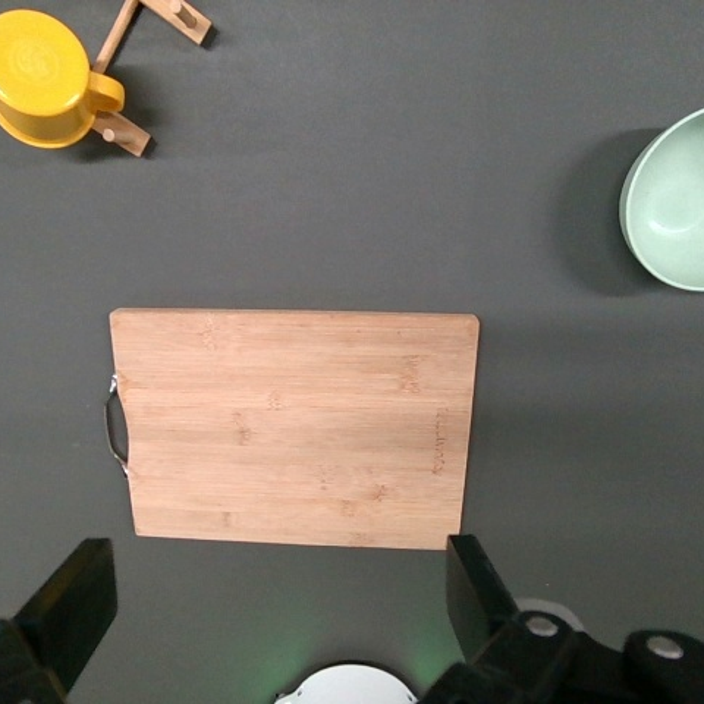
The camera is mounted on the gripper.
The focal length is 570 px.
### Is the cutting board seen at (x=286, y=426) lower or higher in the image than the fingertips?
higher

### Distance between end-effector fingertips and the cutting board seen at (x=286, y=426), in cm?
37 cm

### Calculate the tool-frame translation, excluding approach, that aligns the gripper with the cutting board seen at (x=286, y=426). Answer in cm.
left: 2 cm, down: 3 cm

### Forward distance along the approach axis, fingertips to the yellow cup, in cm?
23 cm

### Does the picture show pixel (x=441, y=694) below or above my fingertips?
below

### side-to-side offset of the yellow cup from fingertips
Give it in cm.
left: 17 cm

